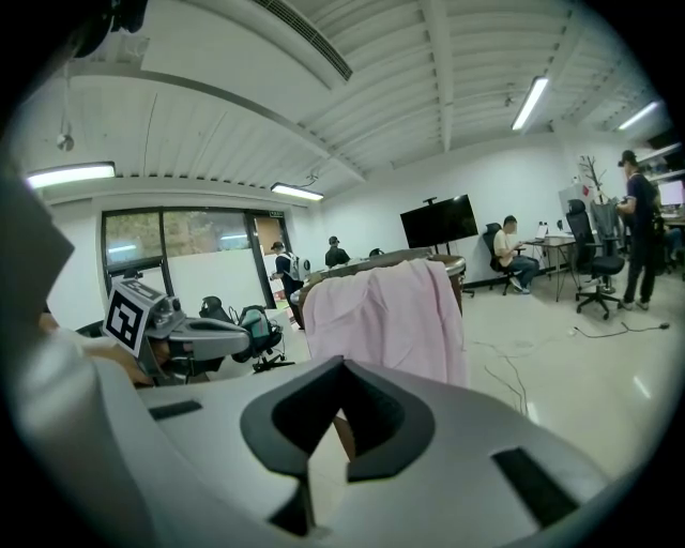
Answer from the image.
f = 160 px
Q1. depth from camera for the spot at (325, 294)
Reply in plain English.
A1. Estimated at 0.30 metres.

Q2. What's the camera depth reading for the spot at (430, 173)? Reply in plain English.
A2. It's 2.67 metres away.

Q3. Guess how far the spot at (246, 224) is from the lens. Reply in plain English.
A3. Roughly 3.07 metres.

Q4. How distant is the spot at (325, 294) from the spot at (468, 339)? Reply in plain English.
A4. It comes to 1.92 metres.

Q5. What's the camera depth reading for the spot at (445, 142)? Reply in plain English.
A5. Around 2.11 metres.

